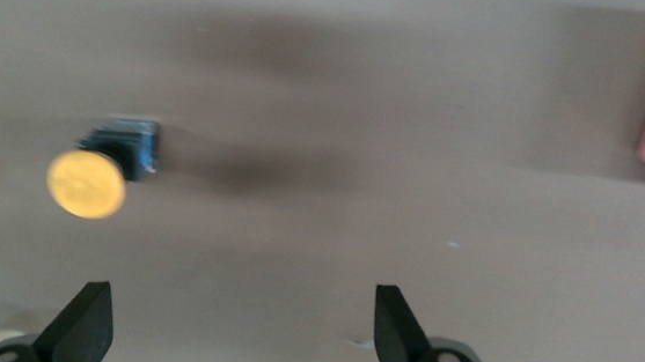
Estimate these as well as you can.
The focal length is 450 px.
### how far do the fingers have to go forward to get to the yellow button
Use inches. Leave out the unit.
3.0

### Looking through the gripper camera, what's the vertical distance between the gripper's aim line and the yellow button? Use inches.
up by 1.1

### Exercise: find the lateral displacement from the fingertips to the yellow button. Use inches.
left by 3.5

